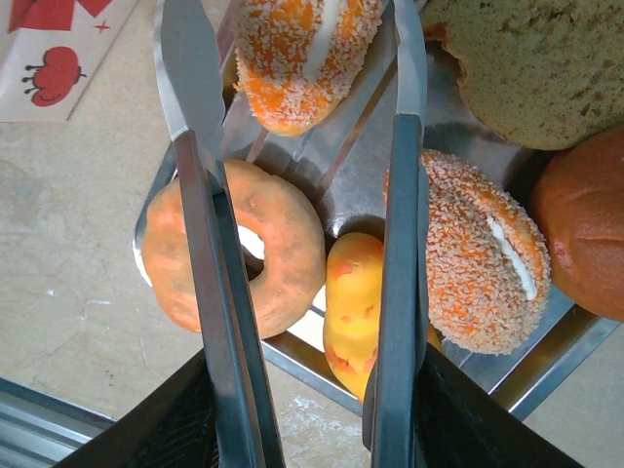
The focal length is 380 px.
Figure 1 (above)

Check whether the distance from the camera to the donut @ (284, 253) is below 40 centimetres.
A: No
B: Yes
B: Yes

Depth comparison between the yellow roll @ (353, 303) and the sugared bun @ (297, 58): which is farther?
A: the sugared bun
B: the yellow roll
B: the yellow roll

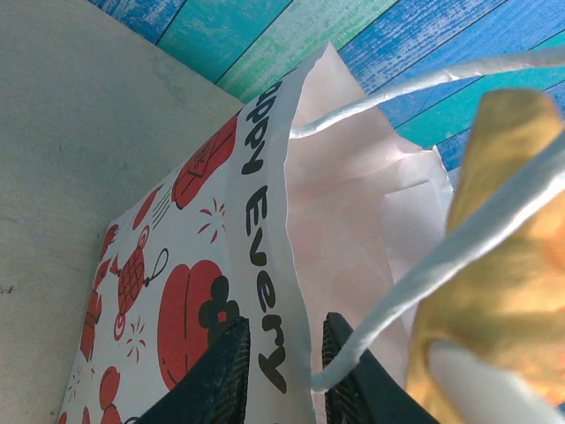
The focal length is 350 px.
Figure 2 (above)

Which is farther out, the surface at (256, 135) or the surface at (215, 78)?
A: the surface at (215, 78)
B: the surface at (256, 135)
A: the surface at (215, 78)

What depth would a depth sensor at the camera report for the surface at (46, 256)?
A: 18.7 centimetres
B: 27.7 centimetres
B: 27.7 centimetres

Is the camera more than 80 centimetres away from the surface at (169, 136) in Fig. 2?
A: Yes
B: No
B: No

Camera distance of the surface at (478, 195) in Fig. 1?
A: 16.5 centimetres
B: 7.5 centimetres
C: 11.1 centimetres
A: 16.5 centimetres

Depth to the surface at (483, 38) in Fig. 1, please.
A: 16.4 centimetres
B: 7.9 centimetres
A: 16.4 centimetres

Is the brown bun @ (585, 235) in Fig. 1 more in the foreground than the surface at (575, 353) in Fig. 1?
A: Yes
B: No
A: Yes

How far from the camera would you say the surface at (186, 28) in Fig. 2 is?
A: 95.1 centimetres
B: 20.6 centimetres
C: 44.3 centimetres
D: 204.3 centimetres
C: 44.3 centimetres

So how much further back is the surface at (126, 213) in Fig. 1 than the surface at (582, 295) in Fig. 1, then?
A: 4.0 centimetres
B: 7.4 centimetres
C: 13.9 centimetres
B: 7.4 centimetres

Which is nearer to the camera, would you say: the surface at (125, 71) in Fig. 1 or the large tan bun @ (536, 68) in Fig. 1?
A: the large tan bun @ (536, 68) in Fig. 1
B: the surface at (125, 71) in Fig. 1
A: the large tan bun @ (536, 68) in Fig. 1

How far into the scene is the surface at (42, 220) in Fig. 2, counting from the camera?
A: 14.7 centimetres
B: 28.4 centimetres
B: 28.4 centimetres

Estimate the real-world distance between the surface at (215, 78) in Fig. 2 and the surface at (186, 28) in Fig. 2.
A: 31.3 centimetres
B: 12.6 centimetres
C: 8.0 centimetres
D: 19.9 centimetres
C: 8.0 centimetres

